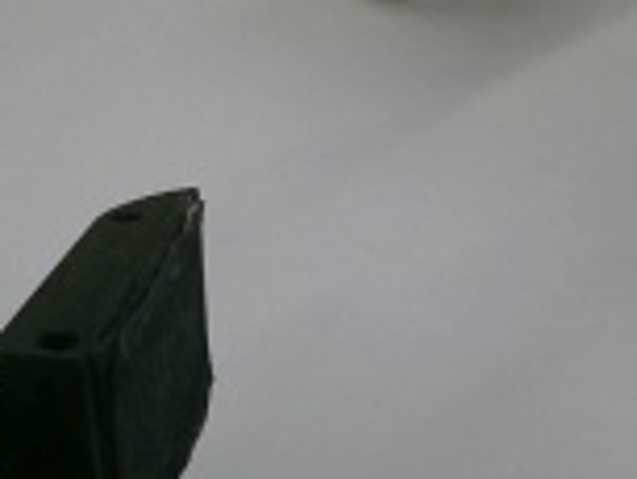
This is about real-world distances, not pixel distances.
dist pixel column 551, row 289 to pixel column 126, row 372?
Approximately 0.164 meters
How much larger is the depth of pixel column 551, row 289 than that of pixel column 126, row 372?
Approximately 0.146 meters
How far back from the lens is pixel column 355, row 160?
Approximately 0.253 meters
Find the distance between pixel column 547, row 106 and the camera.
Approximately 0.274 meters
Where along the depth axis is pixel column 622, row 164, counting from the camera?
Approximately 0.256 meters
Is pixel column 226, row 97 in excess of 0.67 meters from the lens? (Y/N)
N
